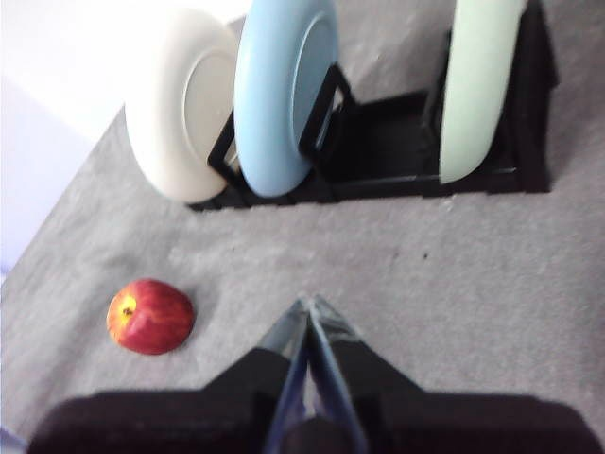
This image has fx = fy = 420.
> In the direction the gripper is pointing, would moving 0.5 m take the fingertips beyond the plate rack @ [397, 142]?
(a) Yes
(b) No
a
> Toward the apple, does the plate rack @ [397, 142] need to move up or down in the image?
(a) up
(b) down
b
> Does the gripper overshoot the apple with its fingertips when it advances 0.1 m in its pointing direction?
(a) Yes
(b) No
b
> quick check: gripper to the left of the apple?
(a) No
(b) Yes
a
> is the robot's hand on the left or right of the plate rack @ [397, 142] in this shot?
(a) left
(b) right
a
